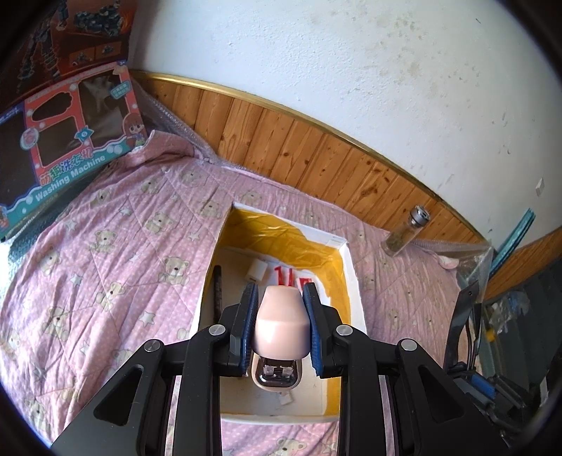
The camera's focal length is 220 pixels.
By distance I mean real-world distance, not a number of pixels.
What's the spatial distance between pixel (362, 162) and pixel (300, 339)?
627 mm

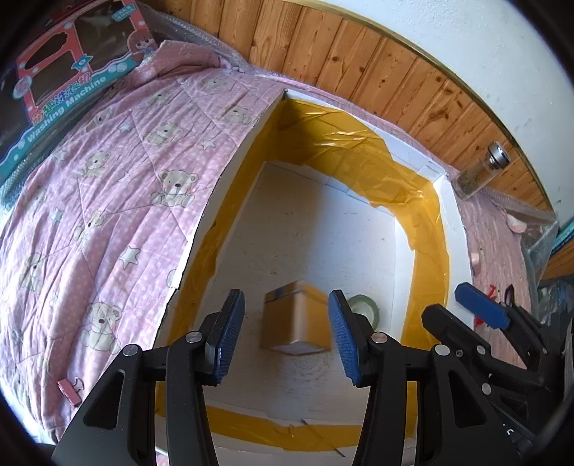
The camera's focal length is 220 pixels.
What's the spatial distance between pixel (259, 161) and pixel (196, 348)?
219 mm

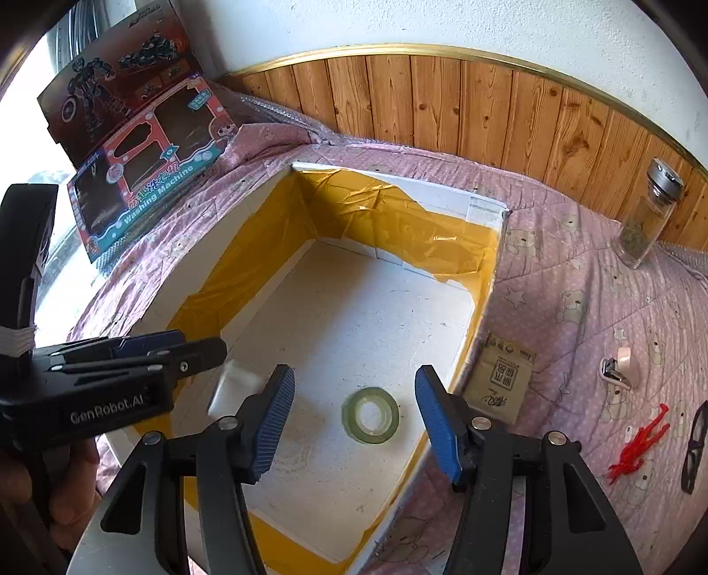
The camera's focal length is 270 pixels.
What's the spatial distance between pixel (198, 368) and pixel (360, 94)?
562 mm

